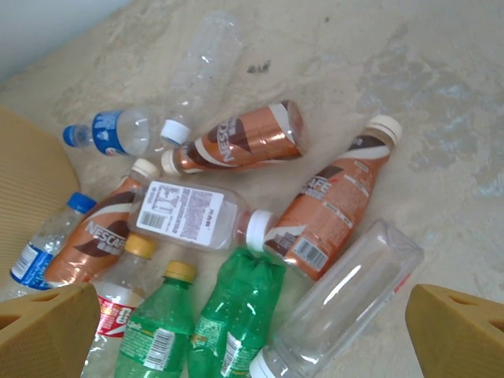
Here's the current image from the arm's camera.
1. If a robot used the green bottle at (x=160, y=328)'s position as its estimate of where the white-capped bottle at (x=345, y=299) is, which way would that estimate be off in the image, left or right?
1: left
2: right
1
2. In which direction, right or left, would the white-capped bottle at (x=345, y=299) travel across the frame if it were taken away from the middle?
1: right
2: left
1
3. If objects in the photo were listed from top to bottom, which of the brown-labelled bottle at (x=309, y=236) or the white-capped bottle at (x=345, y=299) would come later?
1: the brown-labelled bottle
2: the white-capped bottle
2
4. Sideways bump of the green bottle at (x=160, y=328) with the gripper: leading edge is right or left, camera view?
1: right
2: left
2
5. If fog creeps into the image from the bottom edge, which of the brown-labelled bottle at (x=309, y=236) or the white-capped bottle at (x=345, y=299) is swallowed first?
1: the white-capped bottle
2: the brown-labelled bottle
1
